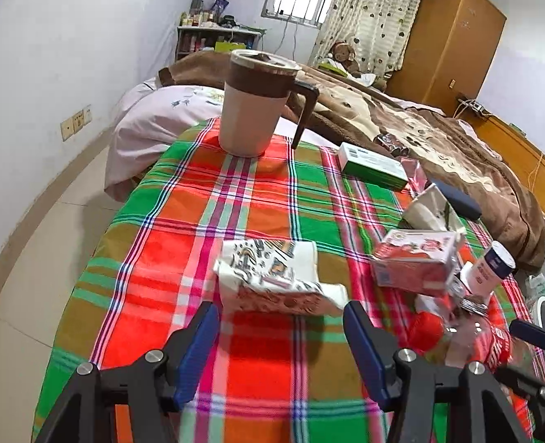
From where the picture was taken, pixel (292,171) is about 0.320 metres away.
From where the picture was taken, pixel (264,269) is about 0.171 metres away.
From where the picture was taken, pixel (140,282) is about 0.164 metres away.
